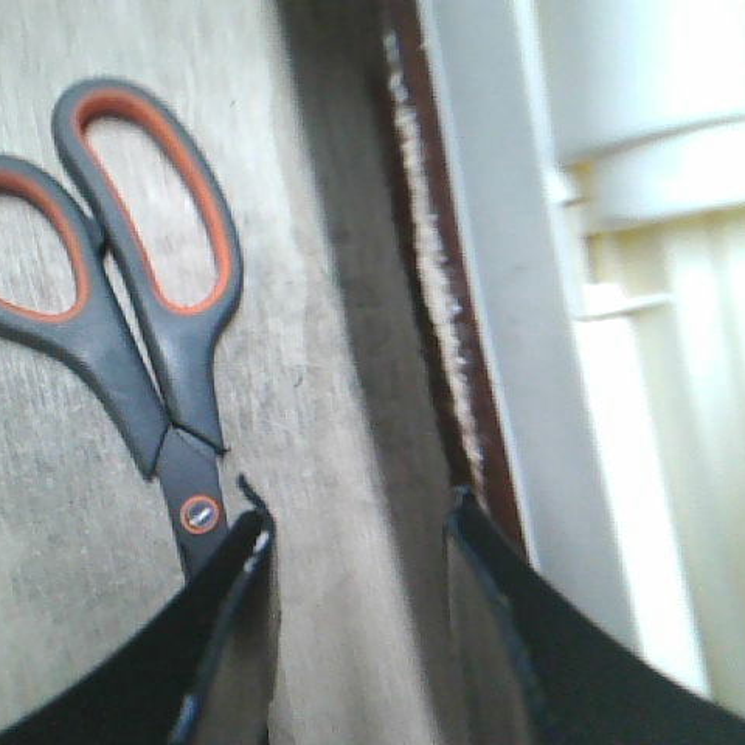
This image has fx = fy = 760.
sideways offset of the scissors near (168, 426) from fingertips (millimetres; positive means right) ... -54
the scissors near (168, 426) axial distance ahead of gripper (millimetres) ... 87
